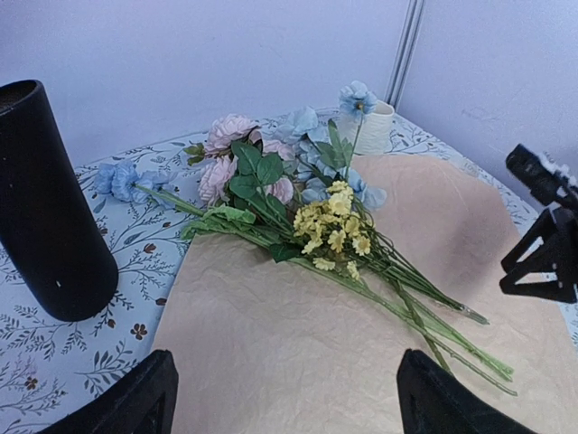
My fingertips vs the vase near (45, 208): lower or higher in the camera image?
Lower.
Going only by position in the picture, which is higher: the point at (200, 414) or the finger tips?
The finger tips.
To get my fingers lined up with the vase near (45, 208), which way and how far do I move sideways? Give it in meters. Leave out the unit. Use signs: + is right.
-0.172
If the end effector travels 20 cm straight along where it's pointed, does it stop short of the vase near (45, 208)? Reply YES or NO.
NO.
